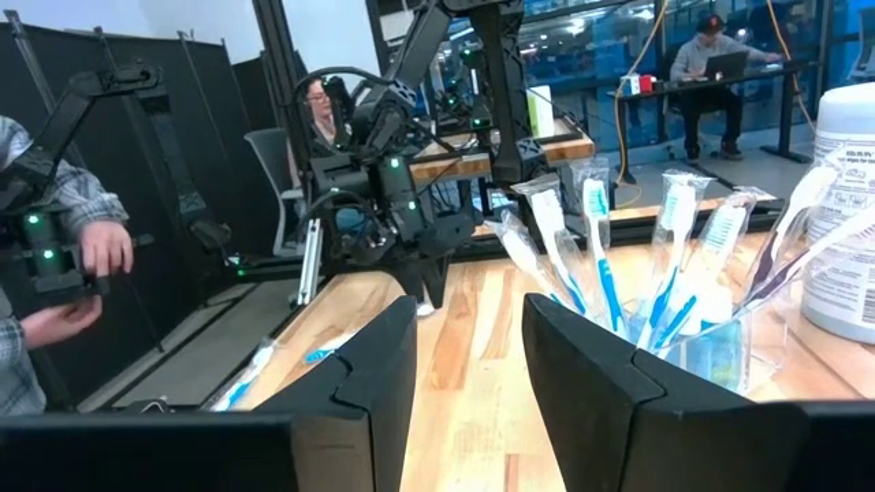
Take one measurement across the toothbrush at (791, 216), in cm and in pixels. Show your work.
True span ≈ 9.9 cm
Endpoints: (752, 275), (827, 166)
Apparent span = sqrt((827 - 752)^2 + (275 - 166)^2) = 132 px
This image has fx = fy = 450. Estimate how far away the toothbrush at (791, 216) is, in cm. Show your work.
Distance = focal length * true span / apparent span = 450 * 9.9 / 132 = 33.8 cm
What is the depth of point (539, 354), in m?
0.10
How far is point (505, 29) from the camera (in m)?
0.60
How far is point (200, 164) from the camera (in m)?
2.93
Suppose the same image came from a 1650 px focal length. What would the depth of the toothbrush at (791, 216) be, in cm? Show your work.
Distance = focal length * true span / apparent span = 1650 * 9.9 / 132 = 123.8 cm
